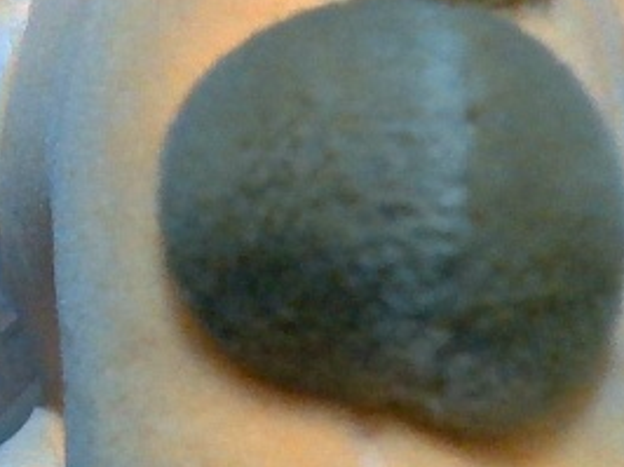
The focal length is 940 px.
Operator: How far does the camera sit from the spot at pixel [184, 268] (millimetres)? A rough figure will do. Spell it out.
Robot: fifty-eight millimetres
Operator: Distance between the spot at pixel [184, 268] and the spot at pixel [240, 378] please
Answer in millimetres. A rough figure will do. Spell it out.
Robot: eight millimetres
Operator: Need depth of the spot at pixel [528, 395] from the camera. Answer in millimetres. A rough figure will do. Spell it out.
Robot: fifty-seven millimetres
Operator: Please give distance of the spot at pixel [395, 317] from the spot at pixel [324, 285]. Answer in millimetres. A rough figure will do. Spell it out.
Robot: four millimetres
